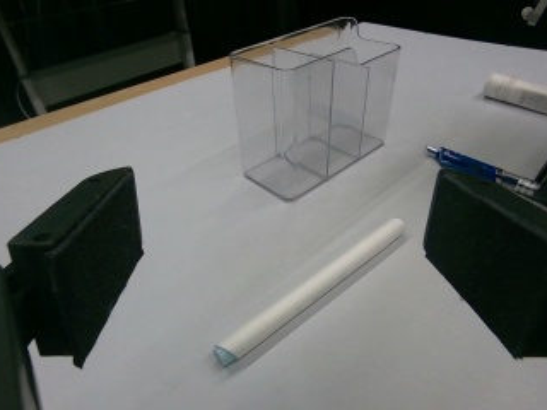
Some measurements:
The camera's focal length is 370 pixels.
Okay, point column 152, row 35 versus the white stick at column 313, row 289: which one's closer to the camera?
The white stick at column 313, row 289
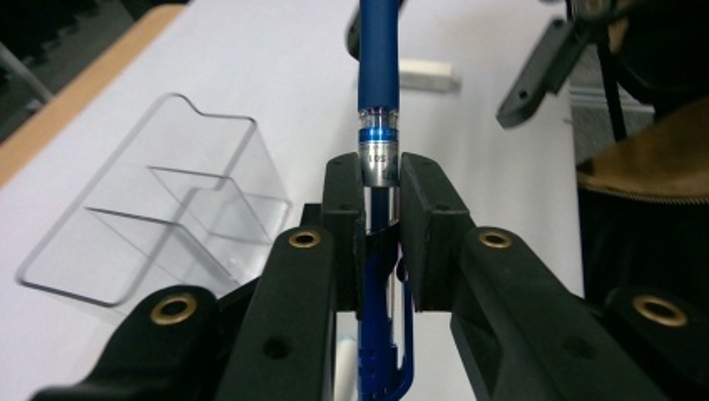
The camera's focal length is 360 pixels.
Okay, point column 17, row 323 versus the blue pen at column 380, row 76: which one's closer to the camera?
The blue pen at column 380, row 76
